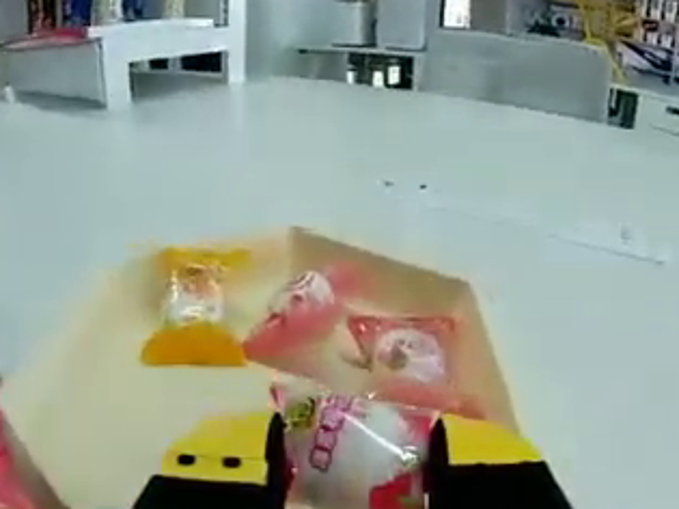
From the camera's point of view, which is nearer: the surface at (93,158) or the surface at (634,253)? The surface at (634,253)
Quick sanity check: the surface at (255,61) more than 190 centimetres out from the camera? Yes
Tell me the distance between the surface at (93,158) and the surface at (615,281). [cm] Approximately 56.6 centimetres
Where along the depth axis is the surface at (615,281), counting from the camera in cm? Approximately 28.5 centimetres
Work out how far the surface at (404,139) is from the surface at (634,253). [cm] Approximately 35.2 centimetres
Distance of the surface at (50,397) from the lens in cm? Approximately 15.2 centimetres
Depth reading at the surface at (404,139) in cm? Approximately 59.1 centimetres
